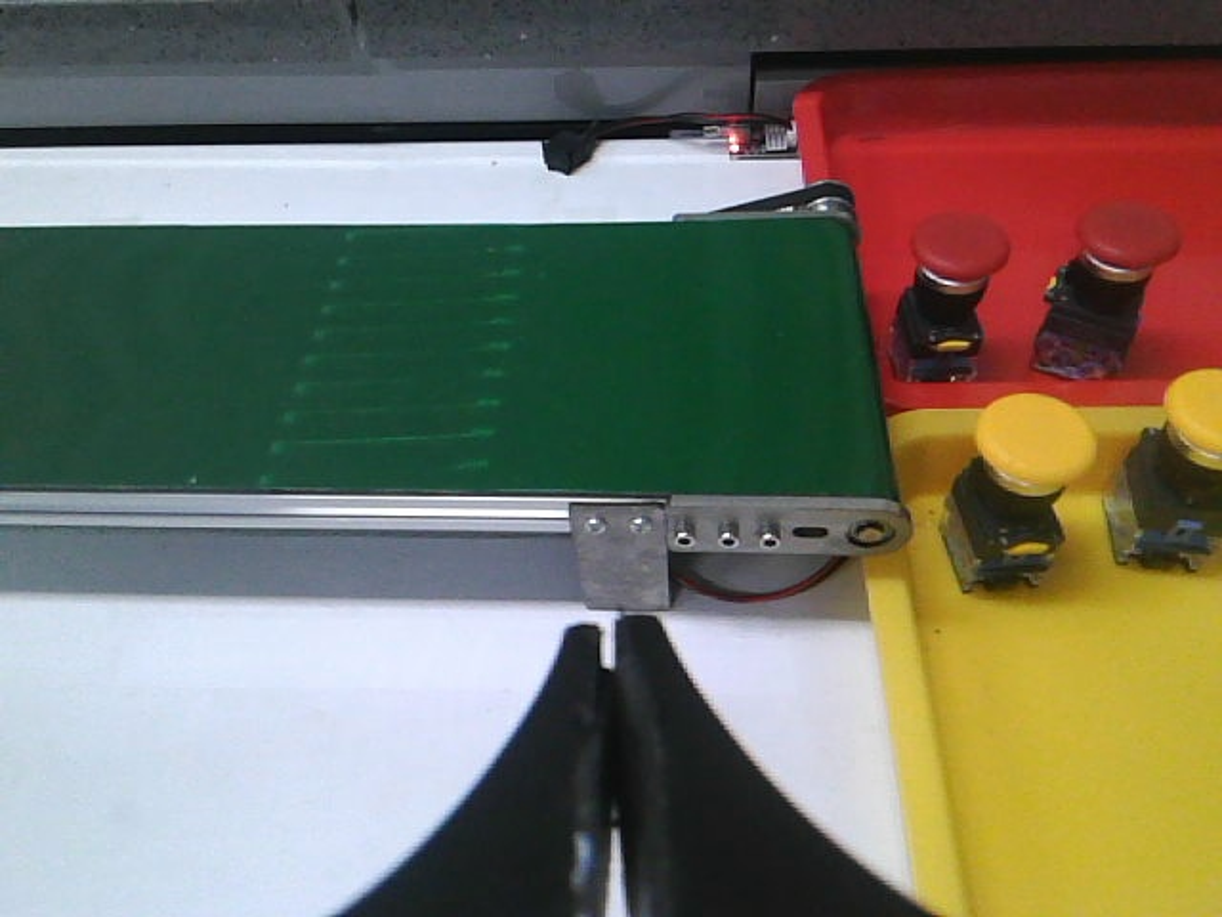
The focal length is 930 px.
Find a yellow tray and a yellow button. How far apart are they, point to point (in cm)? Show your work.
Yellow tray: at (1058, 705), depth ≈ 32.5 cm
Yellow button: at (1033, 438), depth ≈ 30.7 cm
Offset across the image ≈ 9.4 cm
Depth offset = 32.5 − 30.7 = 1.8 cm
Total distance = √(offset across the image² + depth offset²) = √(9.4² + 1.8²) = 9.6 cm
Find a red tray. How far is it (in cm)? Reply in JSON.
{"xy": [1028, 144], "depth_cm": 53.7}
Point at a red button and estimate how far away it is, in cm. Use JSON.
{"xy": [957, 247], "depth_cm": 37.1}
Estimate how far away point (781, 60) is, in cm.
53.1
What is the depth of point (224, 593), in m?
0.39
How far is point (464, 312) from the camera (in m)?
0.38
